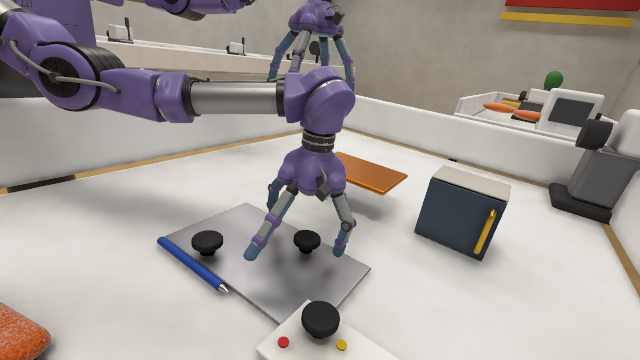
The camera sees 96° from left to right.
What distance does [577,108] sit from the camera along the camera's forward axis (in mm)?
2405

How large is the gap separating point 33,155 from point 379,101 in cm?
137.7

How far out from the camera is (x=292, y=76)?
18.57 inches

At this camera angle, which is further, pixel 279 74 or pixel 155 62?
pixel 279 74

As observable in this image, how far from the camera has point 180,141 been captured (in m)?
0.98

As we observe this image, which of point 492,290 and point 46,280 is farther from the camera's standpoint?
point 492,290

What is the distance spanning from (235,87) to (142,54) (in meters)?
3.09

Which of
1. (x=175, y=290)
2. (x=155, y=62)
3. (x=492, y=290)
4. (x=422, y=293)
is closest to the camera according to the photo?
(x=175, y=290)

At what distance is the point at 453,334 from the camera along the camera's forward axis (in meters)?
0.47

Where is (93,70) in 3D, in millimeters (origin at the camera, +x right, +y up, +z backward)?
(-345, 167, -442)

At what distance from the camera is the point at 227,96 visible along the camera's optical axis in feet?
1.54

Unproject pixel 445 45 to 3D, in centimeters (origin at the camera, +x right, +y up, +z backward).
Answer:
(288.4, 309.0, -667.9)

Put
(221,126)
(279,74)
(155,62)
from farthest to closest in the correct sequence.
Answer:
(279,74) > (155,62) > (221,126)

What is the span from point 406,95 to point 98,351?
7.88 m

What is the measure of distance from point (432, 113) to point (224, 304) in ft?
4.29

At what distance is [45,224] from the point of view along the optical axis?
1.882 ft

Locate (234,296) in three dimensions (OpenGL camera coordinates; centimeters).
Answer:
(-14.0, -19.1, -47.7)

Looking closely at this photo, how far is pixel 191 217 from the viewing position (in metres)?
0.67

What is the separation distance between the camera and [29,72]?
17.26 inches

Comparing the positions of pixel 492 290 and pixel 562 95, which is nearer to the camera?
pixel 492 290

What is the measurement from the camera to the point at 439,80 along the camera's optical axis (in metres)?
6.93

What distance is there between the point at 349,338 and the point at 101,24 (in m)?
5.26

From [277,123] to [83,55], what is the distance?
0.93 metres
